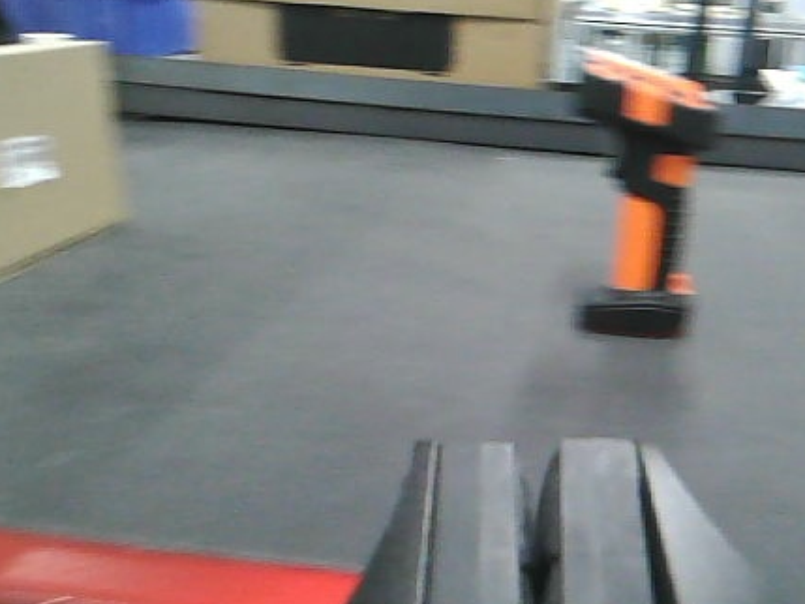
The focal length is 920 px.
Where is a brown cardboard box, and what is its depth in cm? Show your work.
Position in the image: (29, 182)
Edge pixels: (16, 45), (31, 260)
Size in pixels = sqrt((31 - 16)^2 + (260 - 45)^2) = 216 px
True size: about 15.4 cm
Distance from the camera = focal length * true size / size in pixels = 920 * 15.4 / 216 = 65.6 cm
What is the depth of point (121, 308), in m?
0.614
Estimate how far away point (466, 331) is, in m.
0.616
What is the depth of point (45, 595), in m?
0.349
